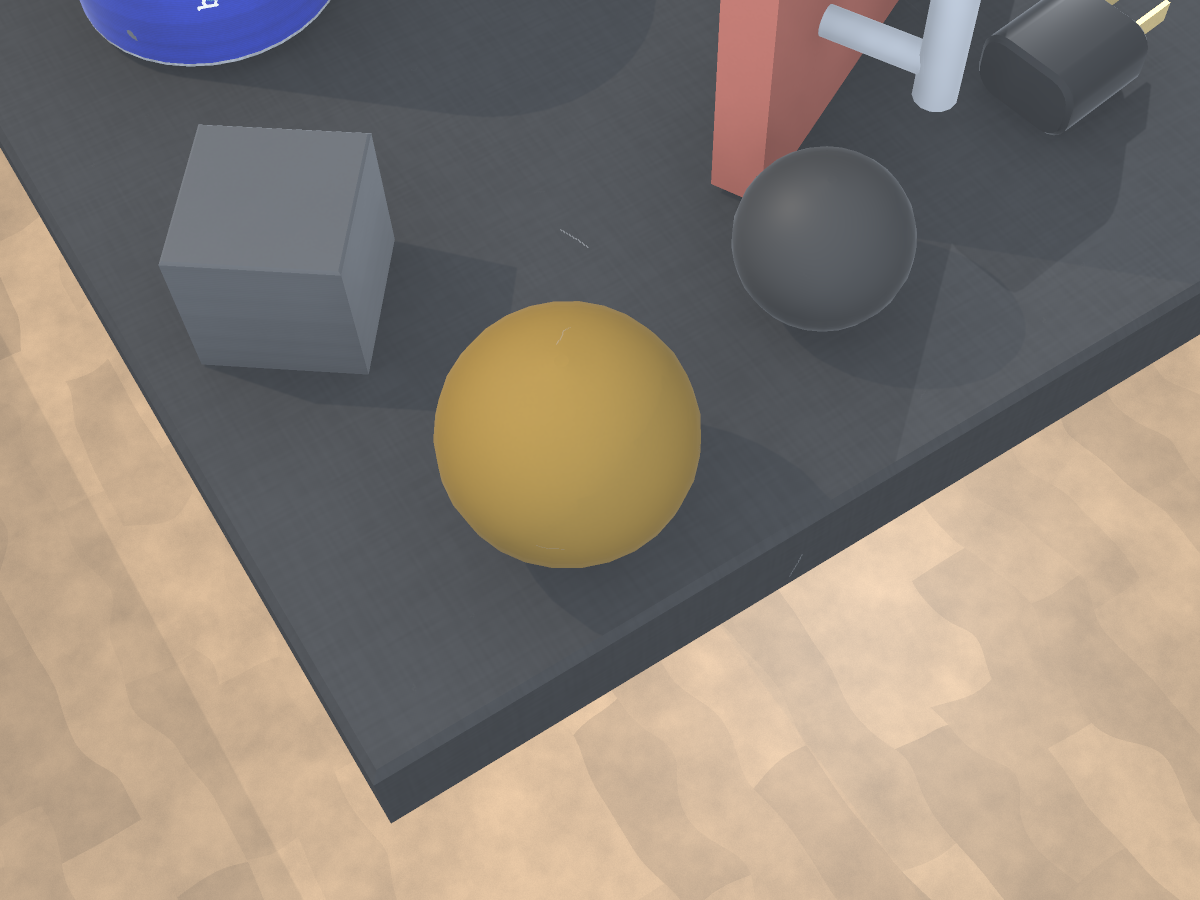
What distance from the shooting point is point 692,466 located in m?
0.331

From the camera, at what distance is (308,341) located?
0.373m

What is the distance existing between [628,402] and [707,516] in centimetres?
5.5

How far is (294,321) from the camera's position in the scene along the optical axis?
36.6cm

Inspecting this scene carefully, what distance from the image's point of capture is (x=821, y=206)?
353mm

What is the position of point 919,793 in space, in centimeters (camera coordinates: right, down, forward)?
(24.8, 26.7, 124.5)

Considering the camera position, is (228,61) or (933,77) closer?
(933,77)

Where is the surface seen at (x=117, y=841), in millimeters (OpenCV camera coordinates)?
(-375, 304, 1242)

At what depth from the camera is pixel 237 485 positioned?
369 millimetres

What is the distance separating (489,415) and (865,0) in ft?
0.546

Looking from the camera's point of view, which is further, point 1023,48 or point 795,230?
point 1023,48

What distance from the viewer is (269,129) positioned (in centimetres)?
37.0

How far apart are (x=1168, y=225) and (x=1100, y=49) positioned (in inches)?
1.88

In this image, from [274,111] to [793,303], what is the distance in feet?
0.514

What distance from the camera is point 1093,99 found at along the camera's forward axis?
0.407 metres

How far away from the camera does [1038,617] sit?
1317mm

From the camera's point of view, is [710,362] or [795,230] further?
[710,362]
